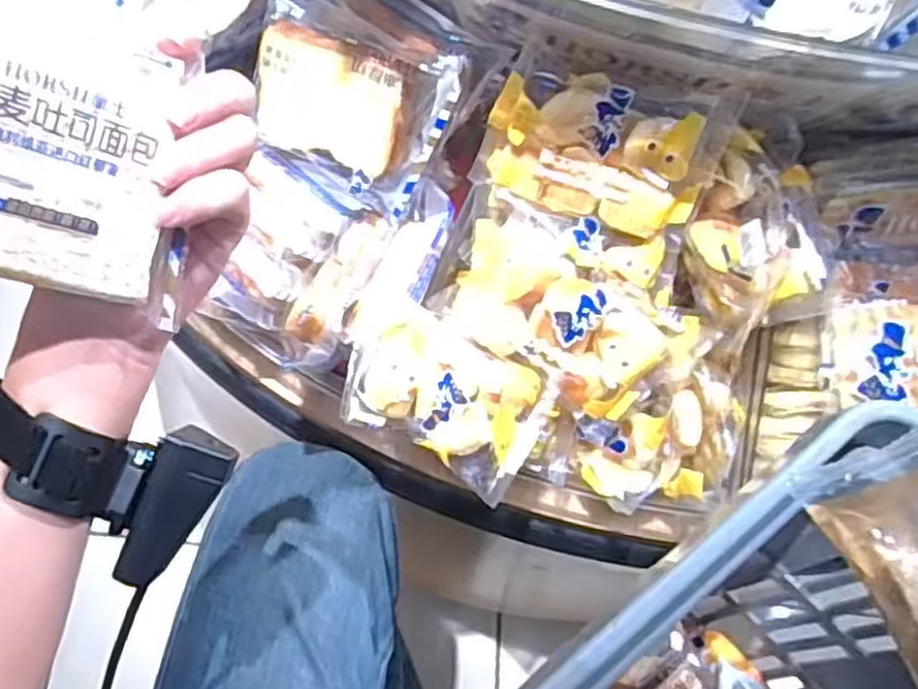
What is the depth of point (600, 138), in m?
0.441
